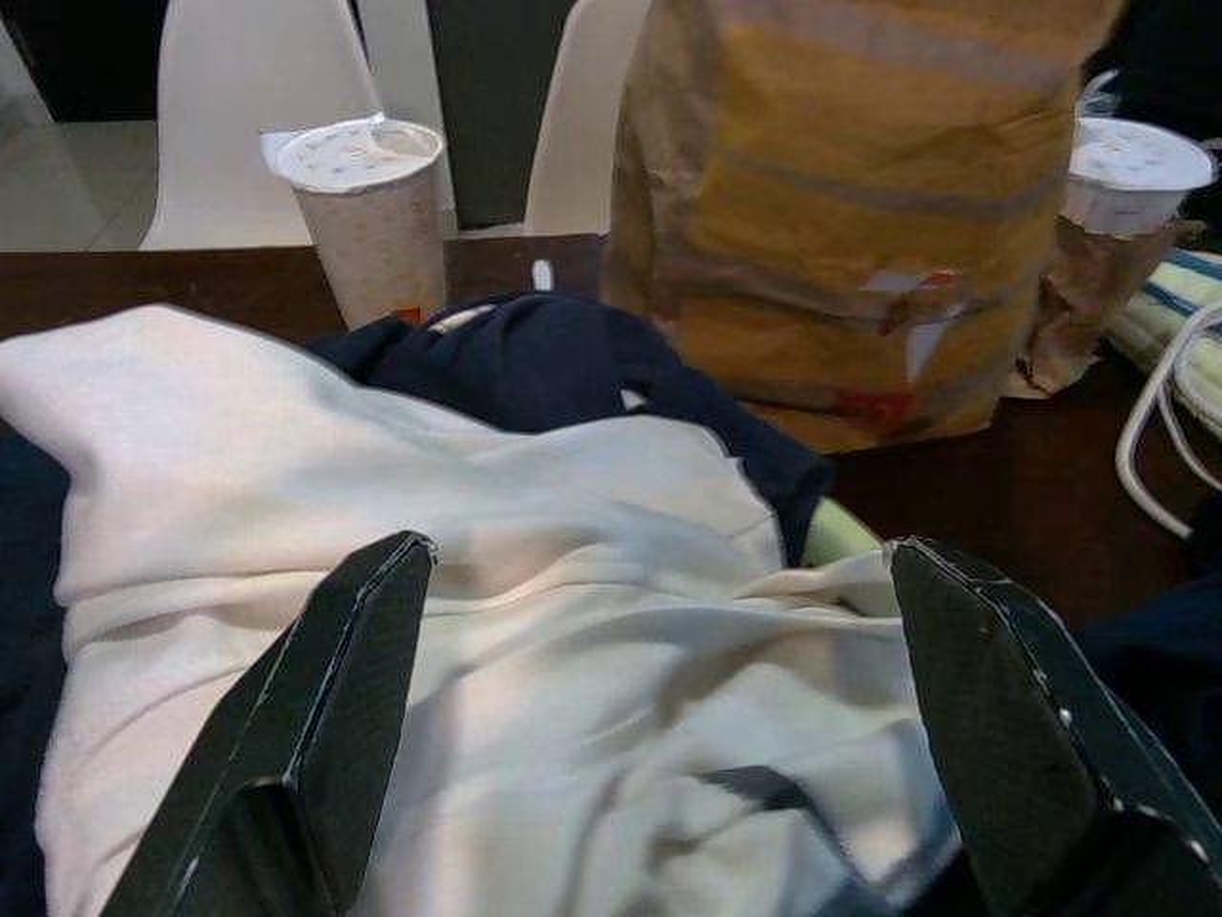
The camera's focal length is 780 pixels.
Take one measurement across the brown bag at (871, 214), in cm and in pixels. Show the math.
Physical size ≈ 18.6 cm
Edges: (616, 187), (1051, 234)
Size in the image = √((1051 − 616)² + (234 − 187)²) = 438 px
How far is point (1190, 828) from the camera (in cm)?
6.2
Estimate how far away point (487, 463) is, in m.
0.175
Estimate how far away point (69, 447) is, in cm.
14.9
